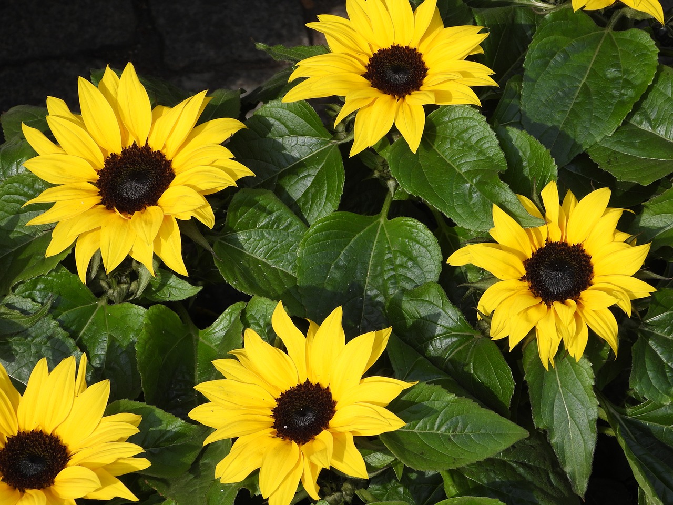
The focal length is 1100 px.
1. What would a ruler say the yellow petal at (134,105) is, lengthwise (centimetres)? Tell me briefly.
From one end to the other, the yellow petal at (134,105) is roughly 4.6 cm.
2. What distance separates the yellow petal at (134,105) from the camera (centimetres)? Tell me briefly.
The z-distance from the camera to the yellow petal at (134,105) is 61.8 cm.
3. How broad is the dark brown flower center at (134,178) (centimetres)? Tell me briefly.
The real width of the dark brown flower center at (134,178) is roughly 4.3 cm.
